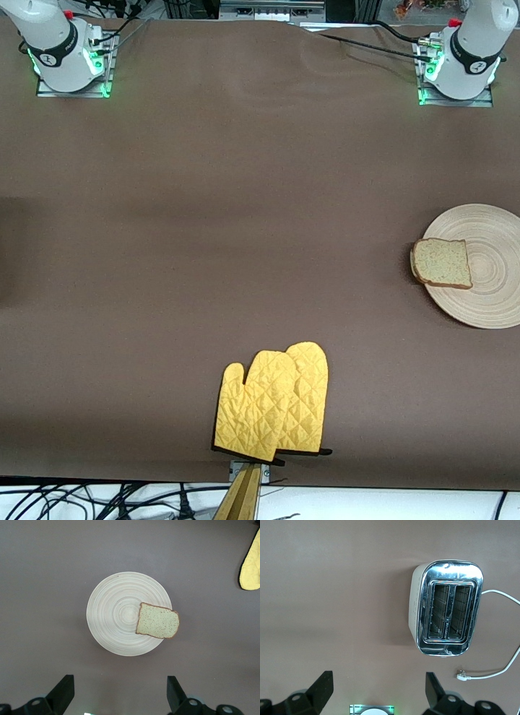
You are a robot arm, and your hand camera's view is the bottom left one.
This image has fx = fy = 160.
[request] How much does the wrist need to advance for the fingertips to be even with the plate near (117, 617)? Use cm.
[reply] 41.9 cm
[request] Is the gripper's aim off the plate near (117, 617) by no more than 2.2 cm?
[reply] nope
